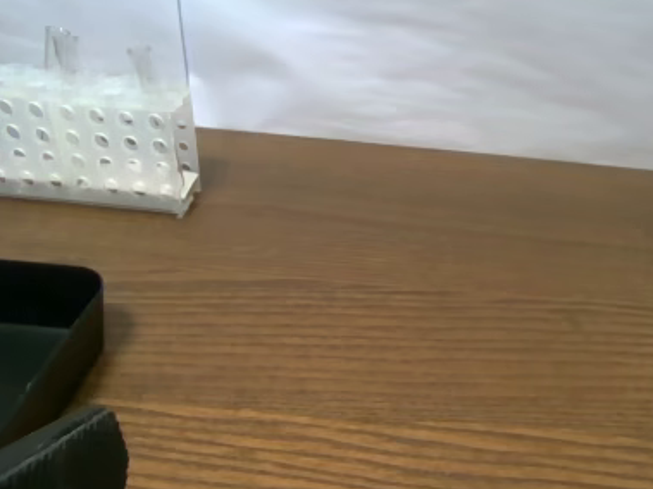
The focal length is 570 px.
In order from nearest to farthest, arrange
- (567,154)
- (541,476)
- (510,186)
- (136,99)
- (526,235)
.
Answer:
(541,476) < (136,99) < (526,235) < (510,186) < (567,154)

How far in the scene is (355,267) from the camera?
42.9 centimetres

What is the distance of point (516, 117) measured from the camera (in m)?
0.59

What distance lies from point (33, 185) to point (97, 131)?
7.8cm

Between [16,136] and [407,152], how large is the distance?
1.169ft

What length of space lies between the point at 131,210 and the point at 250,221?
0.10m

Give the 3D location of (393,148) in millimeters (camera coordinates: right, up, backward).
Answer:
(75, 104, -618)

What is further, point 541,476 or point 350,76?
point 350,76

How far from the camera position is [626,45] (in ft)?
1.77

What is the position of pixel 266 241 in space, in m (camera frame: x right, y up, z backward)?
(-0.046, 0.002, -0.454)

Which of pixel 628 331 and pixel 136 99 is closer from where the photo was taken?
pixel 628 331

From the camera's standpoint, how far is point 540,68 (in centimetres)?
56.3

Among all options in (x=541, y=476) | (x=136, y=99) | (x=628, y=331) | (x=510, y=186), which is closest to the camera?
(x=541, y=476)

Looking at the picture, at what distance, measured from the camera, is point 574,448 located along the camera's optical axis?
0.951ft

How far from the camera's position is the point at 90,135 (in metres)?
0.45

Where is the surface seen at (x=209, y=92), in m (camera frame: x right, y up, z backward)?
(-0.120, 0.159, -0.615)

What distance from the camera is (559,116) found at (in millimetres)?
588

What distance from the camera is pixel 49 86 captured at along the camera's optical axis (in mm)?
454

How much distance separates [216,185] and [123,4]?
206 millimetres

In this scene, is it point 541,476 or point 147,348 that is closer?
point 541,476

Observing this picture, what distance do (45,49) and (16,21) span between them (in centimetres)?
3.4

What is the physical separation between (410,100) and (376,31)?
0.08m

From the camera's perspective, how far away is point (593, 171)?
599 millimetres
